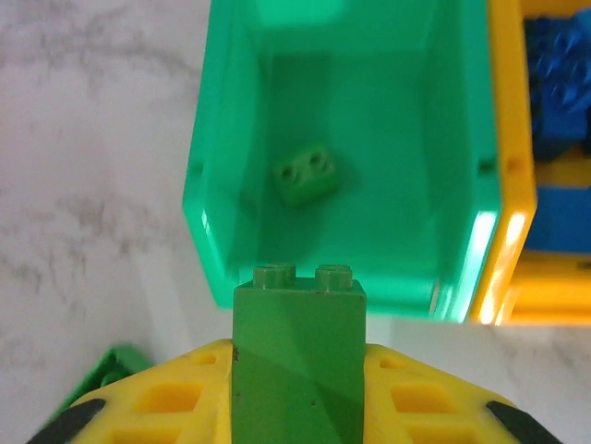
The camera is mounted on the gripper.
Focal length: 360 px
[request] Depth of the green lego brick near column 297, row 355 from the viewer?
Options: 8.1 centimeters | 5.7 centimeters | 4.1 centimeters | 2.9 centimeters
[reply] 8.1 centimeters
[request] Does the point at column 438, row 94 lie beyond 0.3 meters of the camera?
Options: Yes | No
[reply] No
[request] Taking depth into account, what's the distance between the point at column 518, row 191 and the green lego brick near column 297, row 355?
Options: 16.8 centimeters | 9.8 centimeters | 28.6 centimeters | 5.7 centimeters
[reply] 9.8 centimeters
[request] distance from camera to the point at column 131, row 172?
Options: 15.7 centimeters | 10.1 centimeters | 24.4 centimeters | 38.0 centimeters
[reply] 24.4 centimeters
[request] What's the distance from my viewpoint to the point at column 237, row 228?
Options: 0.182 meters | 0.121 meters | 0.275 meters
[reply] 0.182 meters
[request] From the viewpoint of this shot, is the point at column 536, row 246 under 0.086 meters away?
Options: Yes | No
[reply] No
